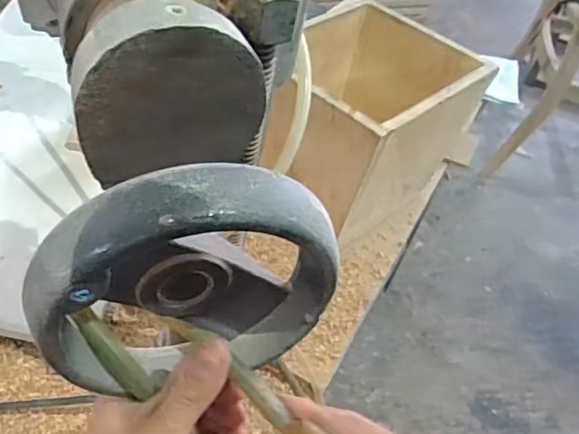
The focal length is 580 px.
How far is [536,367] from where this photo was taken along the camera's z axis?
1.721m

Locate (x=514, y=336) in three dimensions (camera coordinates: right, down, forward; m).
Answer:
(0.638, 0.351, 1.800)

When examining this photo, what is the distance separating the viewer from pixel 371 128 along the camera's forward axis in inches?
26.17

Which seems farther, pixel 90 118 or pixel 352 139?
pixel 352 139

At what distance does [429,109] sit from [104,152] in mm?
530

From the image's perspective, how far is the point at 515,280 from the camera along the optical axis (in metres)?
1.948

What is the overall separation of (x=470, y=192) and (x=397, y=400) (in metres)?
0.908

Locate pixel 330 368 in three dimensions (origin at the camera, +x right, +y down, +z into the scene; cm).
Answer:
(4.6, 18.4, 71.2)

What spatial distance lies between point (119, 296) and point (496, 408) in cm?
157.4

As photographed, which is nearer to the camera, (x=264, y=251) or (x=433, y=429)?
(x=264, y=251)

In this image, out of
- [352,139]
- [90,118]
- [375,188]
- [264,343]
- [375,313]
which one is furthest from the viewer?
[375,313]

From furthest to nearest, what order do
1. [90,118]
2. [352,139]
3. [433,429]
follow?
1. [433,429]
2. [352,139]
3. [90,118]

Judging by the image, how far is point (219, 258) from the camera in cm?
24.6

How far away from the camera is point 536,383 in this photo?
1683mm

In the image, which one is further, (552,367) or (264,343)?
(552,367)

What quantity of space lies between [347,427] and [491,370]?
1563mm

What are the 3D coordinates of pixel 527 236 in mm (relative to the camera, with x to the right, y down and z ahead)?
(785, 70, 2112)

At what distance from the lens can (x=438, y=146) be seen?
0.889 meters

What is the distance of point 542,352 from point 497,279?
276 millimetres

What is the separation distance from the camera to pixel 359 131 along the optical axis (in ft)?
2.214

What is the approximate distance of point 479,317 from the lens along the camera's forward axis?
1.833m

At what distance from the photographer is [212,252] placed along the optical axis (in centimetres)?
24.4

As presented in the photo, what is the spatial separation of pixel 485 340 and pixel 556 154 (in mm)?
973
